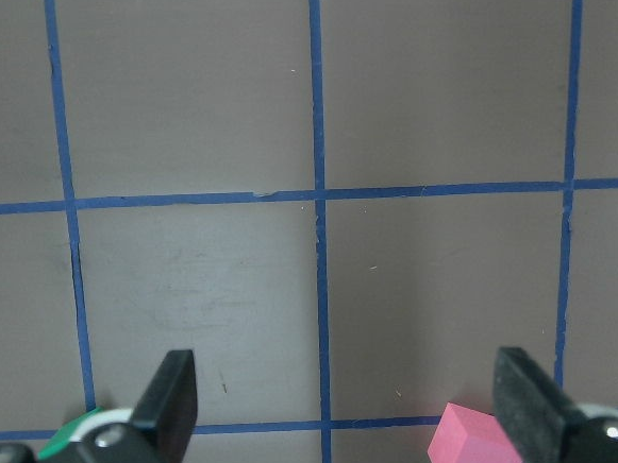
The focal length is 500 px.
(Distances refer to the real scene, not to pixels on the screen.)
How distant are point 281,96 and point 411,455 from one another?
1.261 ft

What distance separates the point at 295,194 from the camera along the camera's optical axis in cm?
47.3

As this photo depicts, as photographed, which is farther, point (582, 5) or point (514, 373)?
point (582, 5)

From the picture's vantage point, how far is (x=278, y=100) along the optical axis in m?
0.46

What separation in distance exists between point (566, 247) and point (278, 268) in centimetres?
28.1

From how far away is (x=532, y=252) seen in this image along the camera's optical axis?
484 millimetres

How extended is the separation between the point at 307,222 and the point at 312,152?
0.218 feet

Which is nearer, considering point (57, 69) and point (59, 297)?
point (57, 69)

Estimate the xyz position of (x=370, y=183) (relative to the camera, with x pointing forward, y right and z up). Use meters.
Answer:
(0.472, 0.058, 0.046)

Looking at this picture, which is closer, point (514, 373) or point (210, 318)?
point (514, 373)

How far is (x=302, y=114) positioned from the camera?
46.2cm

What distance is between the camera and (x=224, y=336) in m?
0.49

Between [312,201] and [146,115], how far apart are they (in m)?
0.17

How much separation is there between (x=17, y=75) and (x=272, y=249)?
28.1 centimetres

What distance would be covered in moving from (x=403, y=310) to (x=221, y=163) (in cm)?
22.7

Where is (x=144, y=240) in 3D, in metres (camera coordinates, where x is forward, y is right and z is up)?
(0.477, -0.158, -0.009)

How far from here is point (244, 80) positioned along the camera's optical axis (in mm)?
457

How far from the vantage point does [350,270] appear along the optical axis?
0.48 meters

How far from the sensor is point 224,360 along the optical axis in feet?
1.63

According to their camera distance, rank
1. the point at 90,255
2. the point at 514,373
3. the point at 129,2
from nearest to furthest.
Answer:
1. the point at 514,373
2. the point at 129,2
3. the point at 90,255

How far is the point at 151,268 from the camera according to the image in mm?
481

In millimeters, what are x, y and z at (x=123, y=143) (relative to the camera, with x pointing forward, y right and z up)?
(464, -172, 82)

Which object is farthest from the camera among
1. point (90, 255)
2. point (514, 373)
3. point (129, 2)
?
point (90, 255)
